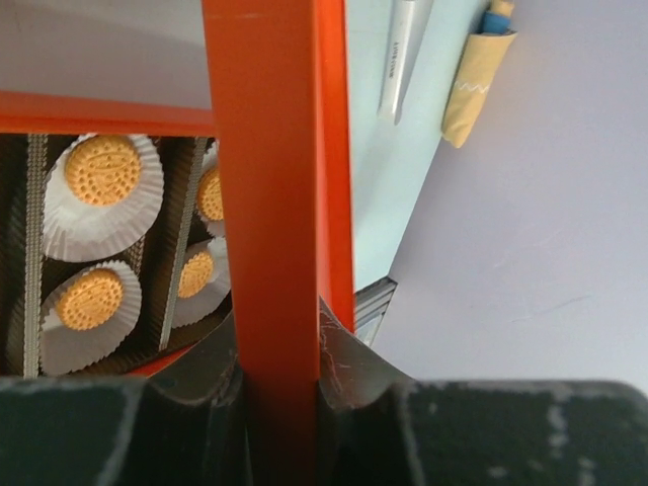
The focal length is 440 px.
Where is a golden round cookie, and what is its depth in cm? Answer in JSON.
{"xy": [103, 162], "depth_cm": 27.5}
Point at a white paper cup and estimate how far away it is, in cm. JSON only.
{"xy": [71, 348], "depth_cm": 32.2}
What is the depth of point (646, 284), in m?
0.65
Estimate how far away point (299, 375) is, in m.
0.08
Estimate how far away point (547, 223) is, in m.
0.72
